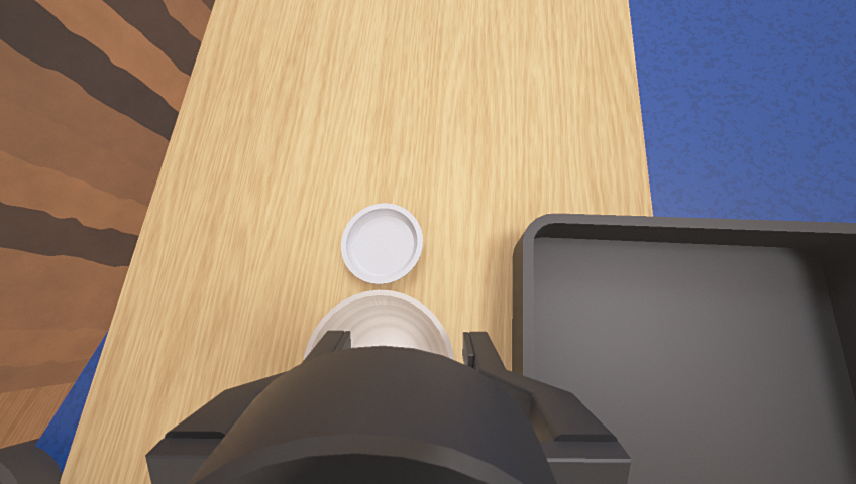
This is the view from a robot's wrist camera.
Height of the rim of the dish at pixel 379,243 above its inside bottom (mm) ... 6 millimetres
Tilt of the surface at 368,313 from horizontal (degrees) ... 47°
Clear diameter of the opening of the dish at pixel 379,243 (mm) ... 47 millimetres
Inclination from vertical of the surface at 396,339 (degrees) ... 90°
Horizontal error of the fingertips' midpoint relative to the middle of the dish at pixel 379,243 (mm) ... 65 millimetres
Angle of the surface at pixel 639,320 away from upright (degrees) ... 90°
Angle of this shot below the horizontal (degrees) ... 74°
